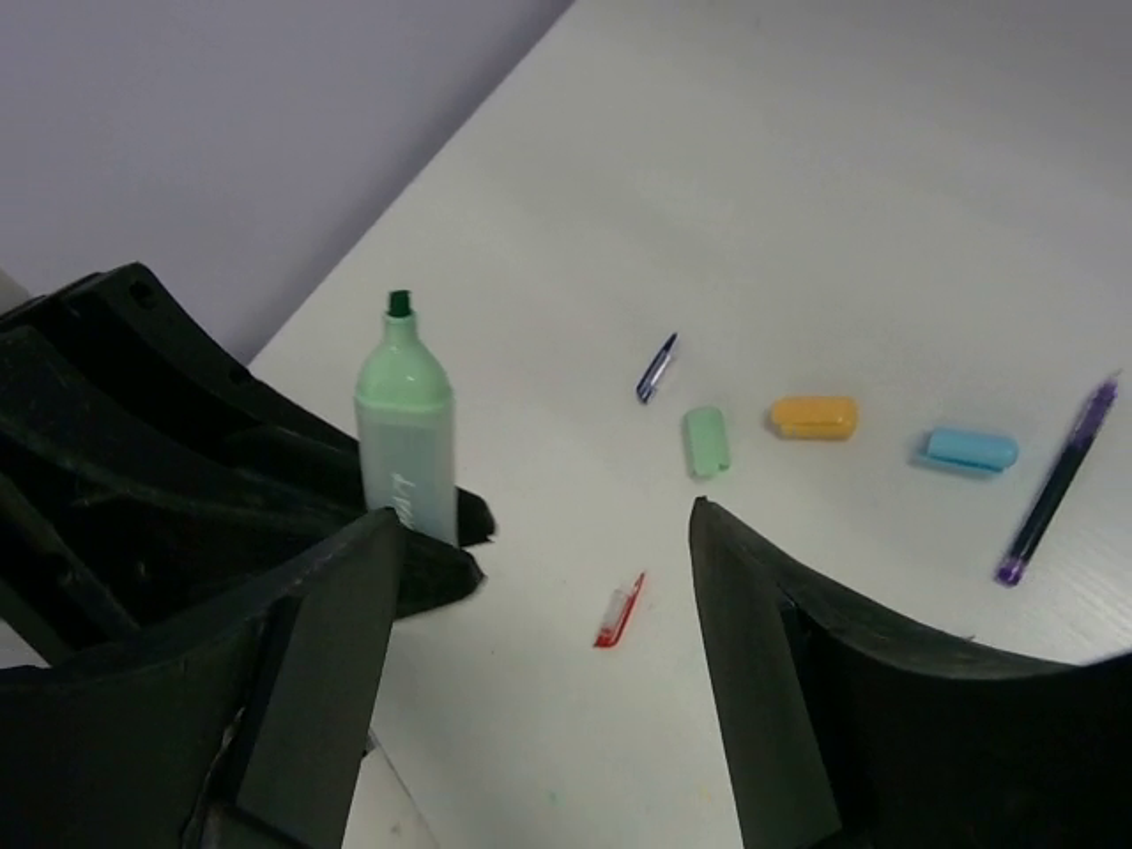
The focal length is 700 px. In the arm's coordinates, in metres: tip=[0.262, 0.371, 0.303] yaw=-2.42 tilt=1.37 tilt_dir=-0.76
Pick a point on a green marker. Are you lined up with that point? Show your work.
Green marker: at (402, 393)
Going straight down, the gripper lands at: (764, 676)
Error right in the picture ≈ -0.029 m
Error up in the picture ≈ 0.029 m
Picture right, in the arm's axes = (cos(yaw), sin(yaw)) = (cos(-2.42), sin(-2.42)) = (-0.751, -0.661)
Picture up, in the arm's axes = (-sin(yaw), cos(yaw)) = (0.661, -0.751)
Move = error right · picture right + error up · picture up = -0.029 · (-0.751, -0.661) + 0.029 · (0.661, -0.751) = (0.041, -0.003) m
New position = tip + move = (0.262, 0.371) + (0.041, -0.003) = (0.303, 0.368) m
Length of the move = √(0.041² + (-0.003)²) = 0.041 m
Lined up (within 0.02 m)? 0.041 ≥ 0.02, so no
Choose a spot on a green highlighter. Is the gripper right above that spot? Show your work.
Green highlighter: at (704, 432)
Going straight down, the gripper lands at: (764, 676)
Error right in the picture ≈ -0.013 m
Error up in the picture ≈ 0.135 m
Picture right, in the arm's axes = (cos(yaw), sin(yaw)) = (cos(-2.42), sin(-2.42)) = (-0.751, -0.661)
Picture up, in the arm's axes = (-sin(yaw), cos(yaw)) = (0.661, -0.751)
Move = error right · picture right + error up · picture up = -0.013 · (-0.751, -0.661) + 0.135 · (0.661, -0.751) = (0.099, -0.093) m
New position = tip + move = (0.262, 0.371) + (0.099, -0.093) = (0.361, 0.278) m
Length of the move = √(0.099² + (-0.093)²) = 0.136 m
Lined up (within 0.02 m)? 0.136 ≥ 0.02, so no
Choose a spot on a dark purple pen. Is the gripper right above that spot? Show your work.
Dark purple pen: at (1012, 566)
Going straight down, the gripper lands at: (764, 676)
Error right in the picture ≈ 0.125 m
Error up in the picture ≈ 0.041 m
Picture right, in the arm's axes = (cos(yaw), sin(yaw)) = (cos(-2.42), sin(-2.42)) = (-0.751, -0.661)
Picture up, in the arm's axes = (-sin(yaw), cos(yaw)) = (0.661, -0.751)
Move = error right · picture right + error up · picture up = 0.125 · (-0.751, -0.661) + 0.041 · (0.661, -0.751) = (-0.067, -0.113) m
New position = tip + move = (0.262, 0.371) + (-0.067, -0.113) = (0.195, 0.258) m
Length of the move = √((-0.067)² + (-0.113)²) = 0.131 m
Lined up (within 0.02 m)? 0.131 ≥ 0.02, so no
